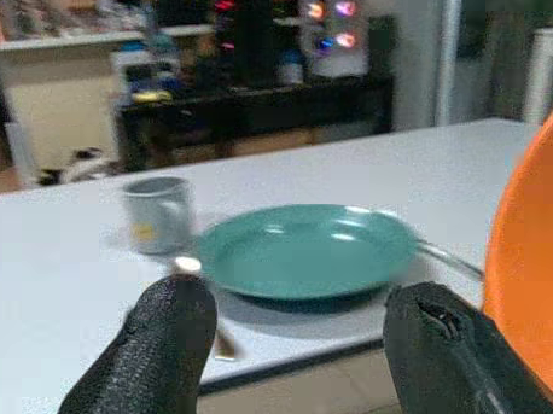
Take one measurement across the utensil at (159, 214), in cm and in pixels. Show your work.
Actual span: about 7.2 cm
Endpoints: (129, 218), (190, 212)
Span in the image = sqrt((190 - 129)^2 + (218 - 212)^2) = 61 px
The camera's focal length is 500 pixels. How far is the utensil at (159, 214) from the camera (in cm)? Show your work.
Depth = focal length * actual span / span in the image = 500 * 7.2 / 61 = 59.0 cm
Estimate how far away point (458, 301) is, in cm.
8.0
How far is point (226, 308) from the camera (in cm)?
46.1
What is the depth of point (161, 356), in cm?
6.9
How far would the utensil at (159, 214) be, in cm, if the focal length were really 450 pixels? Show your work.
Depth = focal length * actual span / span in the image = 450 * 7.2 / 61 = 53.1 cm
